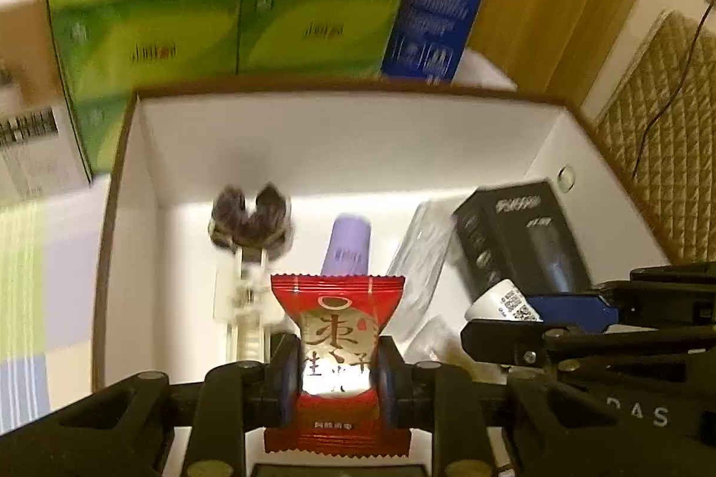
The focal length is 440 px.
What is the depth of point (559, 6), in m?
0.614
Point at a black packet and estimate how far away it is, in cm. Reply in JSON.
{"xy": [515, 234], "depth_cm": 28.8}
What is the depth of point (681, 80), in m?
0.620
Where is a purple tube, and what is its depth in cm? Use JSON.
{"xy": [347, 255], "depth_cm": 31.0}
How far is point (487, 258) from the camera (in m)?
0.294
